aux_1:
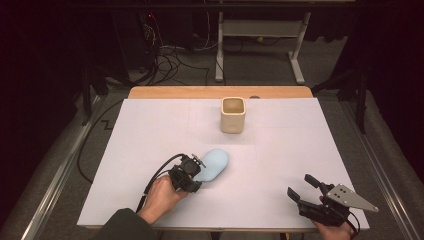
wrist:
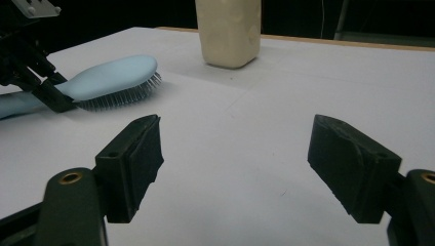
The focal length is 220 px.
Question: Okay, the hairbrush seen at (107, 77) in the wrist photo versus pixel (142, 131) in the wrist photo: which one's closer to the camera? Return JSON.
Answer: {"answer": "pixel (142, 131) in the wrist photo"}

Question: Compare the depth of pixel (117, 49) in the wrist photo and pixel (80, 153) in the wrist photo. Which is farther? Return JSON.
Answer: {"answer": "pixel (117, 49) in the wrist photo"}

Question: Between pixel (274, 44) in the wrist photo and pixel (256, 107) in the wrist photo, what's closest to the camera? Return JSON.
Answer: {"answer": "pixel (256, 107) in the wrist photo"}

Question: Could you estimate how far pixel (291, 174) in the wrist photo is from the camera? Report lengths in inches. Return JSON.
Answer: {"answer_in": 6.9}

